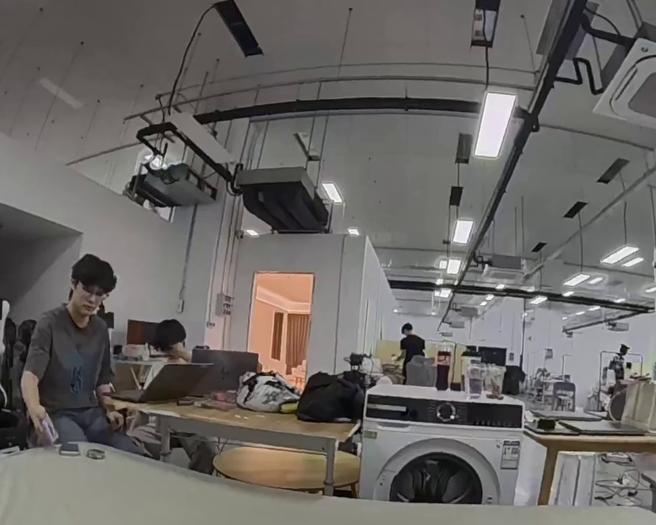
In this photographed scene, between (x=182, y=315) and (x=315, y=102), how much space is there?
3954mm

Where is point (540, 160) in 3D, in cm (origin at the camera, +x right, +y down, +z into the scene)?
(406.8, -225.8, 686.8)

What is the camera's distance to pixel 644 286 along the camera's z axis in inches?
250.60

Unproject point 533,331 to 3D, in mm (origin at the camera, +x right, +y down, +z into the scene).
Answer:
(4371, 1310, 7347)

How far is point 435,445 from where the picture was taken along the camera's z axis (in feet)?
3.91

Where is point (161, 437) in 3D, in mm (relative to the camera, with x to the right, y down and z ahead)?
(-760, 719, 1489)

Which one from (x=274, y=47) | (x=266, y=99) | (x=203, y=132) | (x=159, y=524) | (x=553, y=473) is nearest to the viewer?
(x=159, y=524)

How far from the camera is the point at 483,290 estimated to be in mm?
7868

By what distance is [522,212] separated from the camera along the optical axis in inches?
329.80

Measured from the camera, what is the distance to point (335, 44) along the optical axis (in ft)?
16.88

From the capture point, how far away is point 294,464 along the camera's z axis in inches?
64.24

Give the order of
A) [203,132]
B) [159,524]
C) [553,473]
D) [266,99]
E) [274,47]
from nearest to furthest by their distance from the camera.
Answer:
[159,524], [553,473], [203,132], [274,47], [266,99]

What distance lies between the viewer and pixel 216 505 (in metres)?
0.81

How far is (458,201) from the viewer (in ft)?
28.82

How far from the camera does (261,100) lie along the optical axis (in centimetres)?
633.6

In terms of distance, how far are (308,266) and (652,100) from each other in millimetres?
5477

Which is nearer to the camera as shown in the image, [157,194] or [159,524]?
[159,524]

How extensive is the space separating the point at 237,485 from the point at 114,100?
24.601ft

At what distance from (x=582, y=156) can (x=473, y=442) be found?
286.63 inches

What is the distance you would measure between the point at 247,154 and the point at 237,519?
21.792ft

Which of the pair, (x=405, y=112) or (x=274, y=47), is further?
(x=405, y=112)

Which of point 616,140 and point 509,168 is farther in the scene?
point 616,140

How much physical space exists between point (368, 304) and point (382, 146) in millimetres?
3172
